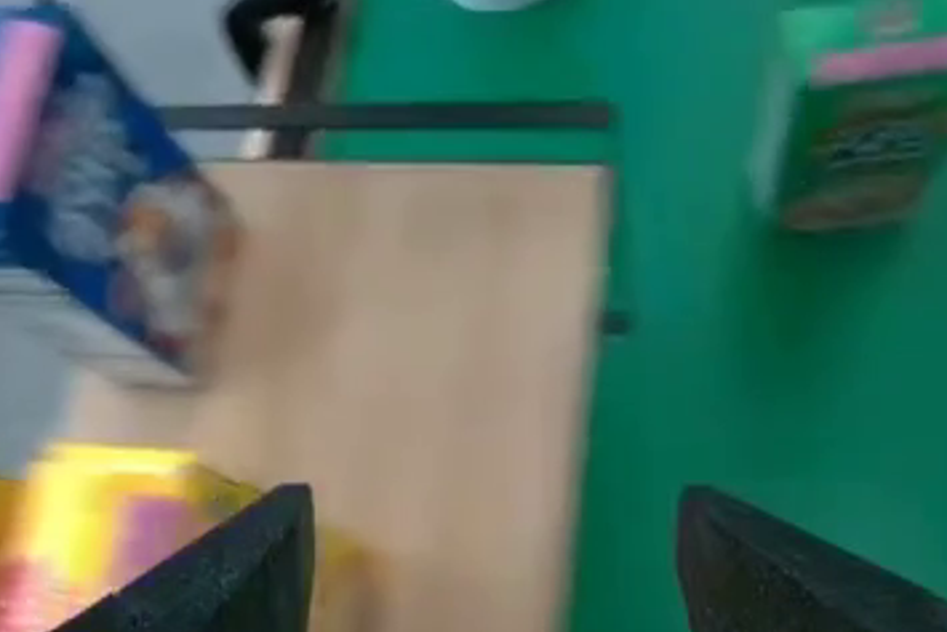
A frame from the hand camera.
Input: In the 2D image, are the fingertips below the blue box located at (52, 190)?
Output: Yes
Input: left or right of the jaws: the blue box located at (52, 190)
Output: Left
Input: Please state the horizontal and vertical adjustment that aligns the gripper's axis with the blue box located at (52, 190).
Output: Left 109 mm, up 22 mm
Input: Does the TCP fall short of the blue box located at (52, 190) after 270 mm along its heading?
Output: No
